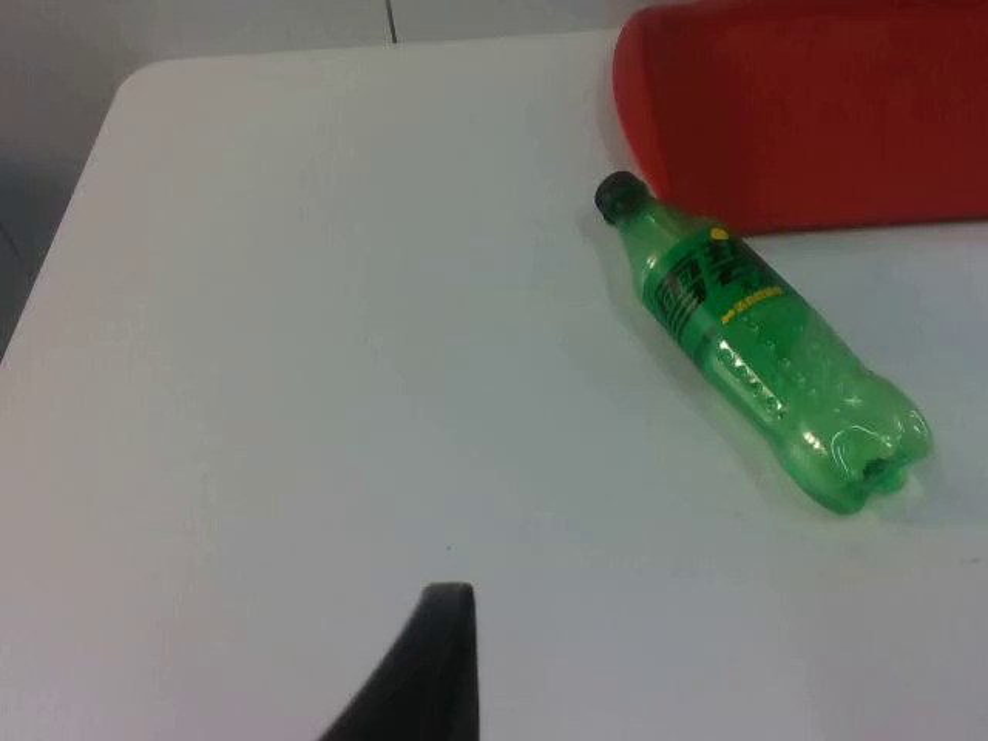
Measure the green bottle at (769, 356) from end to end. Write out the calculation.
Physical size ≈ 23.7 cm
Edge pixels: (598, 186), (899, 486)
Size in the image = √((899 - 598)² + (486 - 186)²) = 425 px
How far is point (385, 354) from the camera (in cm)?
53.3
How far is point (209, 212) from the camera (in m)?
0.620
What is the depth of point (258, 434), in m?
0.502
